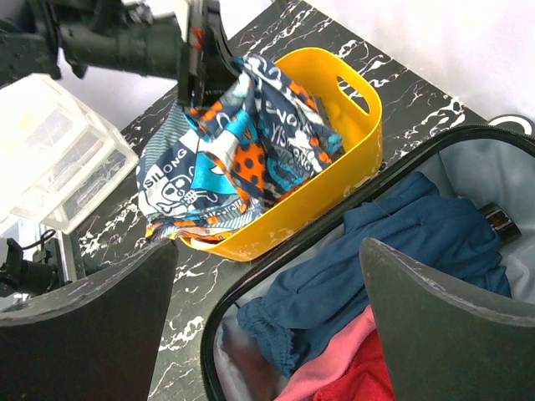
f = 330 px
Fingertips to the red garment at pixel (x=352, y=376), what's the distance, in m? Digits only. 0.209
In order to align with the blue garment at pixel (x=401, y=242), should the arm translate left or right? right
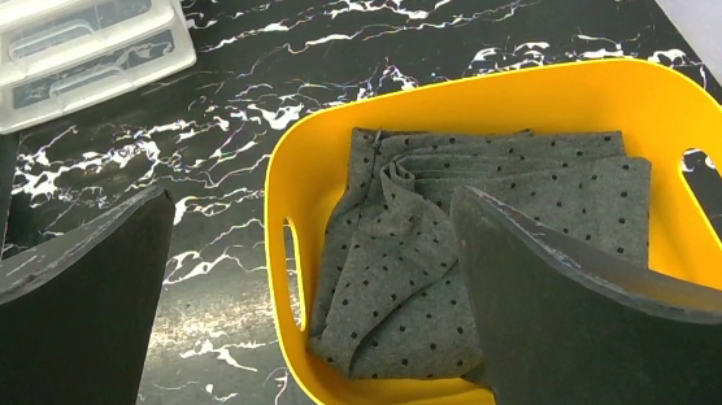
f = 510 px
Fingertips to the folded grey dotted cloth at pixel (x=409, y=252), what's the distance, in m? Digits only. 0.258
